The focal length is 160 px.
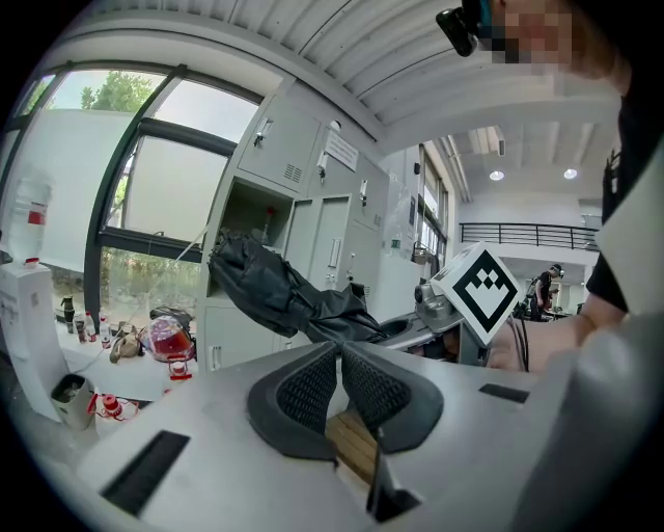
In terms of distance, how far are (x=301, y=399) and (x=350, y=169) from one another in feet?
3.02

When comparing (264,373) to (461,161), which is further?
(461,161)

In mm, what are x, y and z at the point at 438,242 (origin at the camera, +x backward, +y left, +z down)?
(-4409, -3305, -731)

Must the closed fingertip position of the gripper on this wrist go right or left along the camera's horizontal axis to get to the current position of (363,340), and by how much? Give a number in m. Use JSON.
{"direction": "right", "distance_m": 0.021}

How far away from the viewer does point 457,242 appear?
16.791ft

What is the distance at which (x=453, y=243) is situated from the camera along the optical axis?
195.17 inches

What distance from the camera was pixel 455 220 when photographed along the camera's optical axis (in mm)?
5066

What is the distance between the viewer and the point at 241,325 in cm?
49.8

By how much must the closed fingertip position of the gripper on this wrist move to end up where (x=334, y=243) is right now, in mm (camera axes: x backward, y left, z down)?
(-390, 6, -124)

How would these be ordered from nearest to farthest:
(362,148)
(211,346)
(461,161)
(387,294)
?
(211,346), (387,294), (362,148), (461,161)

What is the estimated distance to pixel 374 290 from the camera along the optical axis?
38.74 inches

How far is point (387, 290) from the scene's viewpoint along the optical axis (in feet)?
3.28

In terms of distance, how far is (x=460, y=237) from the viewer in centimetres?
527.0

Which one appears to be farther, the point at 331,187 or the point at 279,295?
the point at 331,187

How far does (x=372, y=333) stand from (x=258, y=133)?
729 mm

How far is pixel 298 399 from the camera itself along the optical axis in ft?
0.21

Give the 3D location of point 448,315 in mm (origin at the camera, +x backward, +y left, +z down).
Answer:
(-118, -102, 44)

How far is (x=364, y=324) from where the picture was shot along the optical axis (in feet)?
0.52

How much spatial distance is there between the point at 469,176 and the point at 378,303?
6637 millimetres

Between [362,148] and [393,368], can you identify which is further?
[362,148]

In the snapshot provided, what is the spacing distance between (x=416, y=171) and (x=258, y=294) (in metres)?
3.12

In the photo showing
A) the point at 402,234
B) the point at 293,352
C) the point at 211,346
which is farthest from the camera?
the point at 402,234

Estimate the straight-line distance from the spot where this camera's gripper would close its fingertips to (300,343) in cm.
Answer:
63.9

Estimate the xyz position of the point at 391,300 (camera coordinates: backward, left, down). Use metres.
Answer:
(-1.038, -0.400, 0.245)

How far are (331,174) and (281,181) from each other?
26.5cm

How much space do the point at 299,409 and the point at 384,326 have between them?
15.2 centimetres

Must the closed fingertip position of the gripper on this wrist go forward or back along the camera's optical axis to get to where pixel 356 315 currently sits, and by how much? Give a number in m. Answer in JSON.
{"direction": "forward", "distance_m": 0.050}
